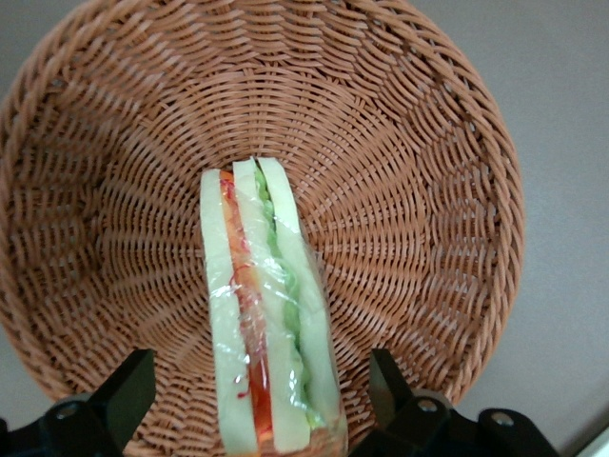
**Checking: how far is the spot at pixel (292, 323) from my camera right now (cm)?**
14.9 cm.

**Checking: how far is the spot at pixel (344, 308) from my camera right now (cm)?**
24.2 cm.

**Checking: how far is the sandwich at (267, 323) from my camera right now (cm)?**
14.6 cm.

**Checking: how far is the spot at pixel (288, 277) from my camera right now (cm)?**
16.0 cm.

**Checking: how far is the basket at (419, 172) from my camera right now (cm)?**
23.1 cm.

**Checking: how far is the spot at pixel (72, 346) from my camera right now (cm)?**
22.0 cm.

